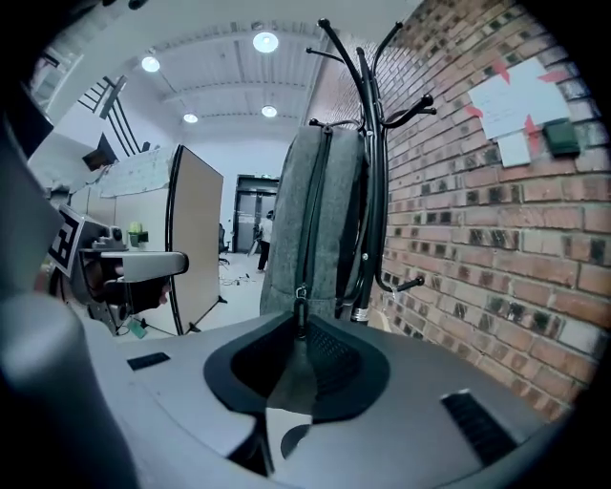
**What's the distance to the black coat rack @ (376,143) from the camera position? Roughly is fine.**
23 cm

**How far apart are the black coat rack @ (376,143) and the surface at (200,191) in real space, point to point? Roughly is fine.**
170 cm

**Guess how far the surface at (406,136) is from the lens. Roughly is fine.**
54 cm

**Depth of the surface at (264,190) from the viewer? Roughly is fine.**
537 cm

